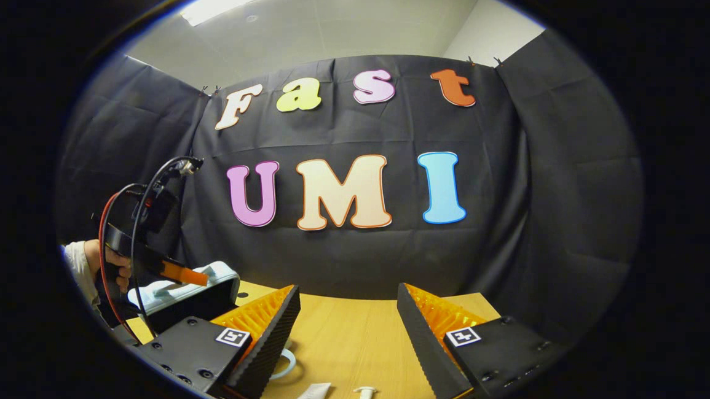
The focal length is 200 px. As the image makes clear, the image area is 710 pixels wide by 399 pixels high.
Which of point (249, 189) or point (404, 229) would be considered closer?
point (404, 229)

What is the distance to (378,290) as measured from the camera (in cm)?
73.1

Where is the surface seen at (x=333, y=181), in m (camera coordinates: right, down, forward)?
(-0.087, -0.084, 0.795)

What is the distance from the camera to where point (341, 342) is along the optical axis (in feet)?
1.44

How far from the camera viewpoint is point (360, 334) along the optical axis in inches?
18.95

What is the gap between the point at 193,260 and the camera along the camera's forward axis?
893 millimetres

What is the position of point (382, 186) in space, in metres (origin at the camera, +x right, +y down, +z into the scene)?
(0.109, -0.059, 0.768)

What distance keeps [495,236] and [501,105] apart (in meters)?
0.71

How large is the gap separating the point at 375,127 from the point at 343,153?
0.19 meters

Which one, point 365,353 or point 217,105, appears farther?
point 217,105

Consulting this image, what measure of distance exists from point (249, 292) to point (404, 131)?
107.8 centimetres

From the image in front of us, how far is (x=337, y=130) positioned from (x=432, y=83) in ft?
1.84

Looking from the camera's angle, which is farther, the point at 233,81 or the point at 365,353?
the point at 233,81

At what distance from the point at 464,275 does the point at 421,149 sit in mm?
626

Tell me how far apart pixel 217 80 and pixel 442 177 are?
190.0 cm

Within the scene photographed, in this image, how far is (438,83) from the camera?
75.5 centimetres

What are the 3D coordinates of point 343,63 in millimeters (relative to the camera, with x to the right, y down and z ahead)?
(-61, -879, 863)

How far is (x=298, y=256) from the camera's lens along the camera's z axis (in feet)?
2.59

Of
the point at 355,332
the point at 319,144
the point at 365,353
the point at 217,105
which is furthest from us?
the point at 217,105

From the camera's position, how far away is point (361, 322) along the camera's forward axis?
551mm

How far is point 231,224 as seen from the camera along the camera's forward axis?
0.85 metres

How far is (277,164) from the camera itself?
2.719 ft

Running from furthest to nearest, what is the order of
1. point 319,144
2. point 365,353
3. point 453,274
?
point 319,144
point 453,274
point 365,353
